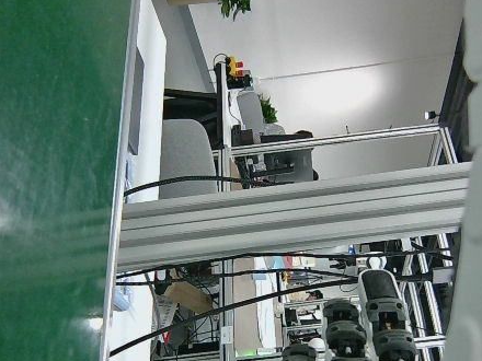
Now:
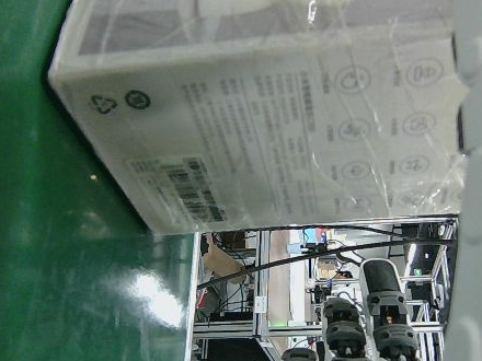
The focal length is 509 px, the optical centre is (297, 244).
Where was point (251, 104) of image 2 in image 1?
moved
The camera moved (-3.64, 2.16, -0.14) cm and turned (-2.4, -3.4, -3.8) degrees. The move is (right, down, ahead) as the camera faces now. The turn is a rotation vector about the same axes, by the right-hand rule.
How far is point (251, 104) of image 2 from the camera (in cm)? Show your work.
In image 1: it moved, so can't triangulate
Depth ≈ 15.1 cm
